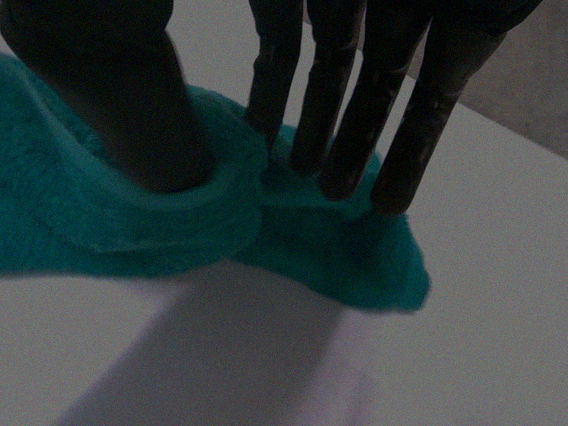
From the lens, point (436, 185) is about 395 mm away.
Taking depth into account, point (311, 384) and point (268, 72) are 186 mm apart.
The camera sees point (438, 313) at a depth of 282 mm.
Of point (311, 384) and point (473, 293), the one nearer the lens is point (311, 384).
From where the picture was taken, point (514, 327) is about 291 mm away.
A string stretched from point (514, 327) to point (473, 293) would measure 40 mm.
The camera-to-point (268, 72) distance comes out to 145 mm.
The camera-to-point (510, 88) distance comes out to 537 mm.
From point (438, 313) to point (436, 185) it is 165 mm.
